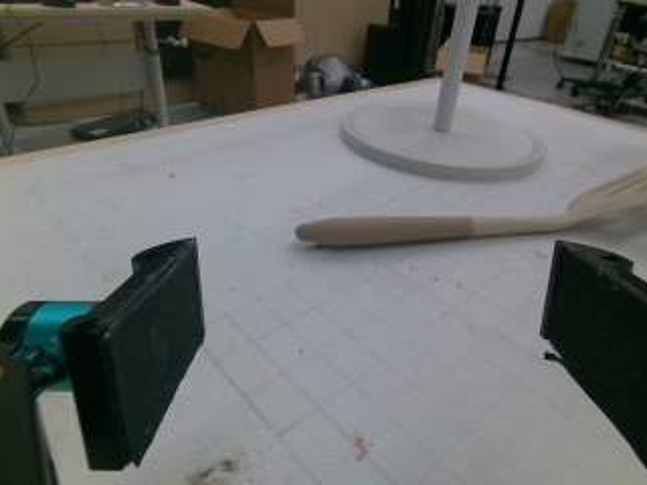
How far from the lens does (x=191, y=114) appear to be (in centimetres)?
246.8

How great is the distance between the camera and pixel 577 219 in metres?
0.317

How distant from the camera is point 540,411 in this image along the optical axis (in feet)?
0.610

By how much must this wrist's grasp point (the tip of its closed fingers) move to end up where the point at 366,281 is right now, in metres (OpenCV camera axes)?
(0.014, 0.016, 0.142)

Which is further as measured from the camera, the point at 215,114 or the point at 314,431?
the point at 215,114

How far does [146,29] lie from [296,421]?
1.969m

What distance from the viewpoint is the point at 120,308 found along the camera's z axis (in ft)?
0.222

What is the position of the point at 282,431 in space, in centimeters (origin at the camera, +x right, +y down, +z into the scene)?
(-1.6, 7.5, 17.3)

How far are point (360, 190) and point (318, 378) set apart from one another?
192 mm

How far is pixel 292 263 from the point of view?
0.879 ft

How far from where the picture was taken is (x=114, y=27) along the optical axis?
199.9cm

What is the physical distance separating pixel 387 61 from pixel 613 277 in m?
3.323

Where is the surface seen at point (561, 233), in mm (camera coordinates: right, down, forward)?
(171, -7, 313)

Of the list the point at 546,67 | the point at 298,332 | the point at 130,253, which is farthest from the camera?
the point at 546,67

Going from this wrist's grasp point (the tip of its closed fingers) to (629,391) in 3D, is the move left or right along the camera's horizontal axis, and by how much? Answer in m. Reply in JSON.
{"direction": "right", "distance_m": 0.041}

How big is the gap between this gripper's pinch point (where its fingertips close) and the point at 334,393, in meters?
0.096

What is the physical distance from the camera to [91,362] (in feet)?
0.203

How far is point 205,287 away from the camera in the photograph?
0.245 meters

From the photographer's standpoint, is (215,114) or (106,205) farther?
(215,114)

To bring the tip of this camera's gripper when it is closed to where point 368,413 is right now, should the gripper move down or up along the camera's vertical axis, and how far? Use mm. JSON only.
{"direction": "down", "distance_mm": 64}

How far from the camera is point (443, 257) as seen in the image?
281 mm

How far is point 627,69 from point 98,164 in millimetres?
4273

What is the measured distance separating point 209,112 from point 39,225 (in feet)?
7.821

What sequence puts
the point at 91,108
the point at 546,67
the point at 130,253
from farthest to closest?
the point at 546,67, the point at 91,108, the point at 130,253

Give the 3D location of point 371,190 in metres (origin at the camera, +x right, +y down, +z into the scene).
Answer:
(0.038, -0.042, 0.356)

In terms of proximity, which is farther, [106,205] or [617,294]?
[106,205]

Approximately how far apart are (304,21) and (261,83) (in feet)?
3.095
